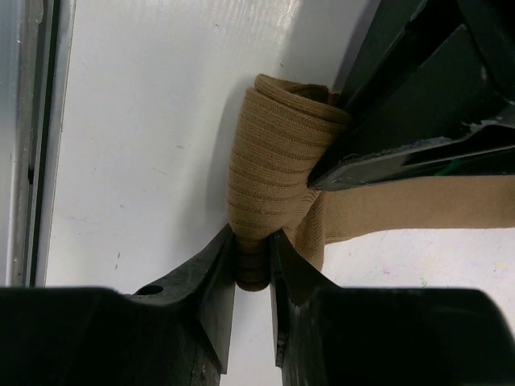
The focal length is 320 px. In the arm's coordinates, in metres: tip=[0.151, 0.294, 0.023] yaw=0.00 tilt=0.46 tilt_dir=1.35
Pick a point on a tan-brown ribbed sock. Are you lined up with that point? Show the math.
Tan-brown ribbed sock: at (288, 124)
Where the gripper would land: (252, 230)
Gap right in the image ~ 0.012 m
Gap up in the image ~ 0.053 m
Image right, in the arm's axes = (cos(yaw), sin(yaw)) = (cos(0.00), sin(0.00)) = (1.000, 0.000)
Image up, in the arm's axes = (-sin(yaw), cos(yaw)) = (0.000, 1.000)
Move = gap right * image right + gap up * image up = 0.012 * (1.000, 0.000) + 0.053 * (0.000, 1.000) = (0.012, 0.053) m
Target = tip + move = (0.151, 0.294) + (0.012, 0.053) = (0.163, 0.347) m
Distance to move = sqrt(0.012**2 + 0.053**2) = 0.054 m
Lined up (within 0.02 m)? 0.054 >= 0.02, so no
